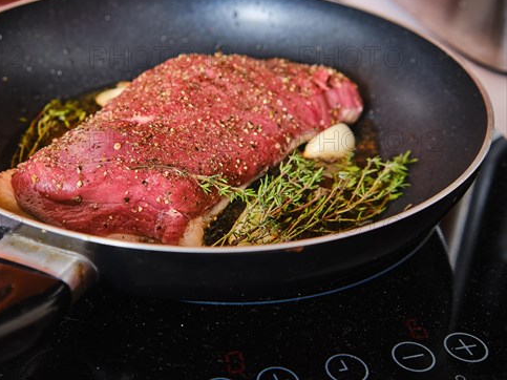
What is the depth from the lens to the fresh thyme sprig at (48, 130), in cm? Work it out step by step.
Edge pixels: (11, 163), (96, 105)
True size parallel to the image plane: about 5.0 cm
Apparent size = sqrt((96 - 11)^2 + (163 - 105)^2) = 103 px
Focal length: about 1030 px
Depth = focal length * true size / apparent size = 1030 * 5.0 / 103 = 50.0 cm
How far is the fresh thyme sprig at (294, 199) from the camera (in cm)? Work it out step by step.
Edge pixels: (205, 189), (411, 155)
True size parallel to the image plane: about 8.9 cm
Apparent size = sqrt((411 - 205)^2 + (189 - 155)^2) = 209 px
Depth = focal length * true size / apparent size = 1030 * 8.9 / 209 = 43.9 cm
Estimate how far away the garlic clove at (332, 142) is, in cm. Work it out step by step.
Edge pixels: (303, 156), (352, 132)
True size parallel to the image plane: about 2.6 cm
Apparent size = sqrt((352 - 303)^2 + (156 - 132)^2) = 55 px
Depth = focal length * true size / apparent size = 1030 * 2.6 / 55 = 48.7 cm
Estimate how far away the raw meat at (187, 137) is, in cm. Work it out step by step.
Edge pixels: (15, 195), (360, 96)
True size parallel to the image plane: about 15.7 cm
Apparent size = sqrt((360 - 15)^2 + (195 - 96)^2) = 359 px
Depth = focal length * true size / apparent size = 1030 * 15.7 / 359 = 45.0 cm
